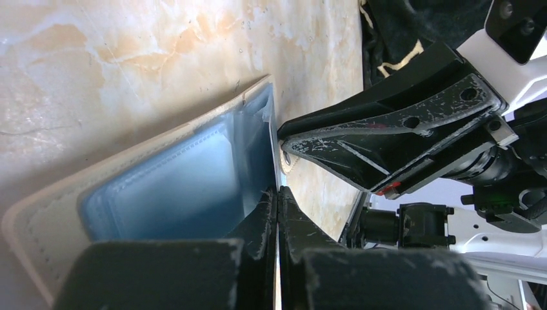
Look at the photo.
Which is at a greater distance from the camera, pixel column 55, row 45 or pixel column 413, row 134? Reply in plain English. Pixel column 413, row 134 is the farther one.
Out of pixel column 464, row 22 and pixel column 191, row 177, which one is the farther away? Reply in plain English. It would be pixel column 464, row 22.
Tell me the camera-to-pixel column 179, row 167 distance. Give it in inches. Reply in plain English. The camera is 4.2 inches from pixel column 179, row 167.
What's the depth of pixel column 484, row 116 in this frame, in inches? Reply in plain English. 6.2 inches.
